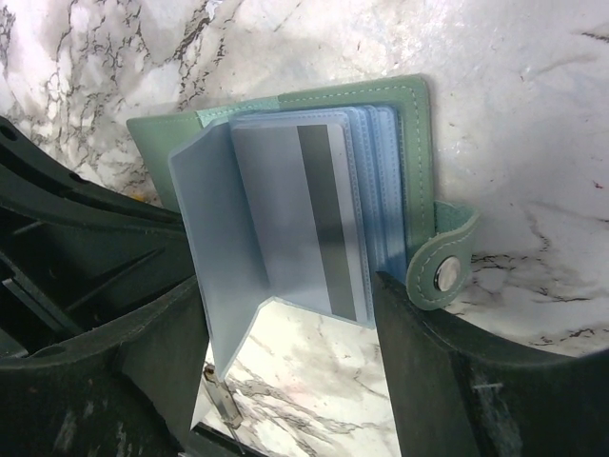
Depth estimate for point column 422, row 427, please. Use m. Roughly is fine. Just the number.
0.09
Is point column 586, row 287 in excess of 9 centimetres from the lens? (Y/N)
Y
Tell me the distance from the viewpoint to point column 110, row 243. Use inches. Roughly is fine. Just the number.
7
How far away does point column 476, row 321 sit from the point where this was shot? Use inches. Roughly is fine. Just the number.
6
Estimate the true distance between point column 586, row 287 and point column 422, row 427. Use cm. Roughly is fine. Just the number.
7
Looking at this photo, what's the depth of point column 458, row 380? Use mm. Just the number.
65
